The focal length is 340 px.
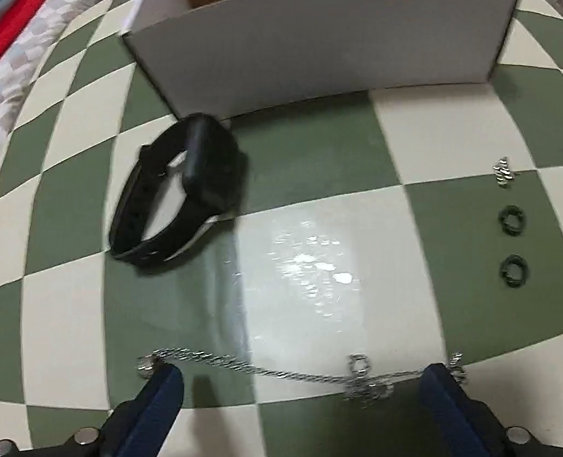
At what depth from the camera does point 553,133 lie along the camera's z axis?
0.14 meters

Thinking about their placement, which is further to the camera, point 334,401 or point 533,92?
point 533,92

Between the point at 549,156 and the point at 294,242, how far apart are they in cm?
14.2

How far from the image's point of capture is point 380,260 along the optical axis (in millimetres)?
129

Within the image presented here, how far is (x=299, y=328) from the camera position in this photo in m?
0.12

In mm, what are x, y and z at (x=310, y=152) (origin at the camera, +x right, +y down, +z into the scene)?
(13, -36, 154)

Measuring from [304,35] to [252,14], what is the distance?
0.082 ft

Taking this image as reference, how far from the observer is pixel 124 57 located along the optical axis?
0.752ft

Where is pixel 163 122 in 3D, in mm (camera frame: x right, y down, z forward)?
(-70, -65, 184)

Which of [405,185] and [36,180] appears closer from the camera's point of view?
[405,185]

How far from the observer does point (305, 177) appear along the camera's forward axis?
0.490 ft

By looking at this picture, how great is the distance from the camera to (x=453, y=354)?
0.356 feet

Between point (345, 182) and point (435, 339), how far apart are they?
7.6 cm

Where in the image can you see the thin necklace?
(301, 377)

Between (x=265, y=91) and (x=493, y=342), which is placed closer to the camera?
(x=493, y=342)

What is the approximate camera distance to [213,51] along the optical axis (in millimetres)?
130

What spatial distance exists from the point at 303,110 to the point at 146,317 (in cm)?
12.6

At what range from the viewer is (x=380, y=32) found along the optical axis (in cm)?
12.8
